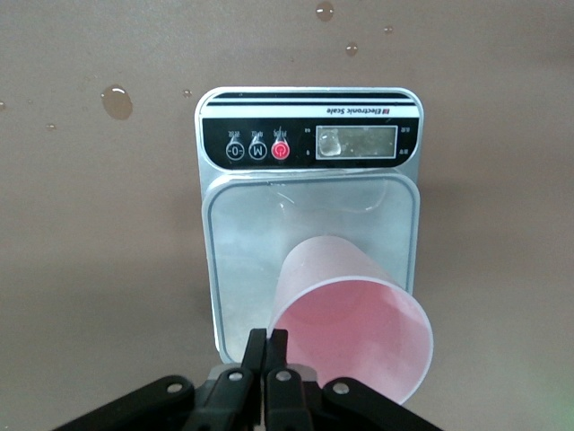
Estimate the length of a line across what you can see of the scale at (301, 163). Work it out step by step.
Physical size ≈ 14.3 cm
Edges: (204, 224), (417, 224)
Apparent size = 417 - 204 = 213 px
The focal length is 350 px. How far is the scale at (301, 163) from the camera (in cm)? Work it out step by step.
Depth = focal length * physical size / apparent size = 350 * 14.3 / 213 = 23.5 cm
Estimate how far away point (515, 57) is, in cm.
24.0
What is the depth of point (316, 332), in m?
0.23
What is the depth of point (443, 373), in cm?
32.6
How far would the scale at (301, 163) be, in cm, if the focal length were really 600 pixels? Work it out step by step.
Depth = focal length * physical size / apparent size = 600 * 14.3 / 213 = 40.3 cm
